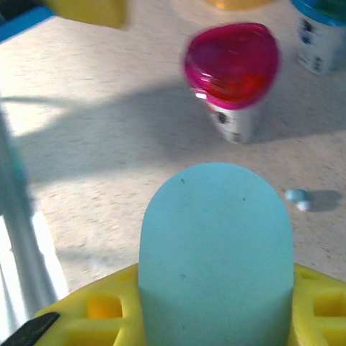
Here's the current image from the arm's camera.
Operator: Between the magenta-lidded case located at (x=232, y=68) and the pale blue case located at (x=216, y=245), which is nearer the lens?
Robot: The pale blue case.
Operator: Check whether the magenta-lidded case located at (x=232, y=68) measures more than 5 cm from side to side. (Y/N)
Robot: Y.
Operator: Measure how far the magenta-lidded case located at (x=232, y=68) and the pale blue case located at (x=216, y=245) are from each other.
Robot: Around 22.5 cm.
